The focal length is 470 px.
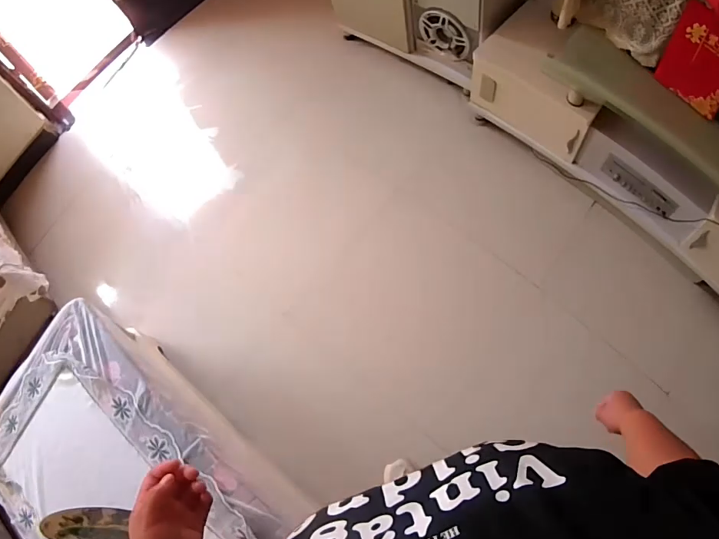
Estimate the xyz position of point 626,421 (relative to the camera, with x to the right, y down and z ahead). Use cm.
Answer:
(37.6, 20.4, 55.5)

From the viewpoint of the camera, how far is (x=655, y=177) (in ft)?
3.88

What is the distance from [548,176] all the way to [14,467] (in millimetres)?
1881

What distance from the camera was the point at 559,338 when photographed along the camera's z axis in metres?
1.30

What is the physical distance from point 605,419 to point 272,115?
5.385 feet

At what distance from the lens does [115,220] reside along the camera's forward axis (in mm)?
1623

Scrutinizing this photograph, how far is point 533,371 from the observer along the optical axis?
1.26m

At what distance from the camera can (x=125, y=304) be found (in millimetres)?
1565

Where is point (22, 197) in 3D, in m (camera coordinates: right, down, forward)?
(-1.568, -0.366, 1.784)

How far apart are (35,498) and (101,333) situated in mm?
515

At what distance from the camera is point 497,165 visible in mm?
1547

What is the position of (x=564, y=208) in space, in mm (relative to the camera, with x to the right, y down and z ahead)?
(679, -205, 1451)

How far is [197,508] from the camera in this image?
40.2 centimetres

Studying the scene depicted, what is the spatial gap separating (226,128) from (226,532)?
61.94 inches

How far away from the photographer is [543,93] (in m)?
1.27

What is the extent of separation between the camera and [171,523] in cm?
37.1

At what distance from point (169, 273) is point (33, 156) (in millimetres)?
1016
